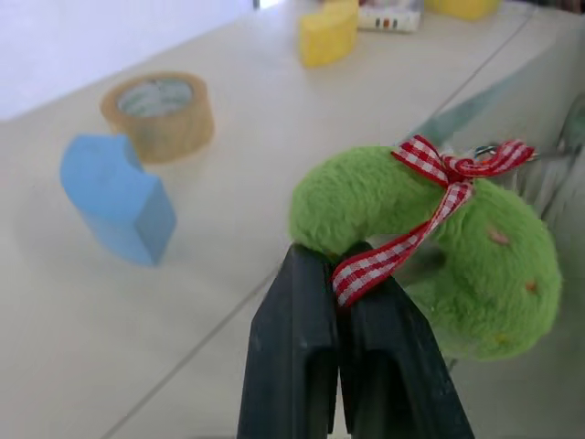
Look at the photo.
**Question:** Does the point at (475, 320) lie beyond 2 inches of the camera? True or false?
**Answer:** true

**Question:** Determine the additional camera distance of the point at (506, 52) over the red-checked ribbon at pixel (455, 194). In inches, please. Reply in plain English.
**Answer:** Looks like 16.6 inches.

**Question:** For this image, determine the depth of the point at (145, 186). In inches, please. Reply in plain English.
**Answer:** I'd say 11.2 inches.

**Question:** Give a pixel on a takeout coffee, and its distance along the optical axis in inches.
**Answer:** The camera can't see the takeout coffee from here.

